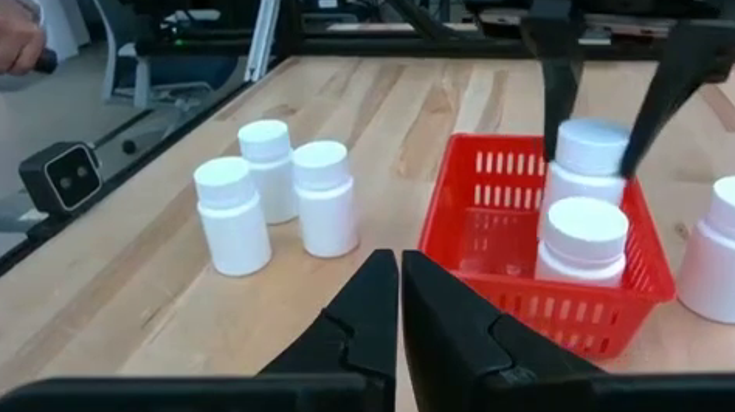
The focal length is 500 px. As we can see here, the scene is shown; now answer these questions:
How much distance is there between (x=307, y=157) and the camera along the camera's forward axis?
12.43 inches

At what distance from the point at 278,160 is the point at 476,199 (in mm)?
145

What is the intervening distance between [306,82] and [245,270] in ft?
1.231

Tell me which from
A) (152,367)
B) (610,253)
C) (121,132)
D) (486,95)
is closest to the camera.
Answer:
(610,253)

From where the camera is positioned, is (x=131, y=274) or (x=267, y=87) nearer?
(x=131, y=274)

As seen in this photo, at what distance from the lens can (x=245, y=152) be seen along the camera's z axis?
1.158 ft

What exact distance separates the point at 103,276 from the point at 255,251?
0.361 ft

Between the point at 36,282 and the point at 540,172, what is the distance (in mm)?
353

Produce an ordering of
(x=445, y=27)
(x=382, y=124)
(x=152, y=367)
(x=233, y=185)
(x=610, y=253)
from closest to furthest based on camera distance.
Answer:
(x=610, y=253) → (x=152, y=367) → (x=233, y=185) → (x=382, y=124) → (x=445, y=27)

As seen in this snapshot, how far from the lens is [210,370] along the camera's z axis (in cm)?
27.1

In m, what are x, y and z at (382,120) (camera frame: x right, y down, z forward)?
(0.015, -0.091, 0.530)

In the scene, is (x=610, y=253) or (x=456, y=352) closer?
(x=456, y=352)

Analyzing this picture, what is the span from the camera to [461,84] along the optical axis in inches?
23.68

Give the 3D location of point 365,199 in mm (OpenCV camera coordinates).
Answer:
(-2, -6, 403)

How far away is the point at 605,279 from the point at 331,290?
156mm

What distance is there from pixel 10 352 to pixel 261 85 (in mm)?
437

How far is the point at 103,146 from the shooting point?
2.359 meters

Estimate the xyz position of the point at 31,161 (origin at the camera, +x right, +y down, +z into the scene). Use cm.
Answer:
(-25.7, -3.4, 37.9)

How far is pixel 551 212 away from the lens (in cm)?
24.6

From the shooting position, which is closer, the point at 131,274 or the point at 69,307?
the point at 69,307

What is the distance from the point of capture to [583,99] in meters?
0.539

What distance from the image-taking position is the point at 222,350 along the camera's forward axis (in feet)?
0.923

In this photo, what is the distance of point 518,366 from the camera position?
0.062 meters
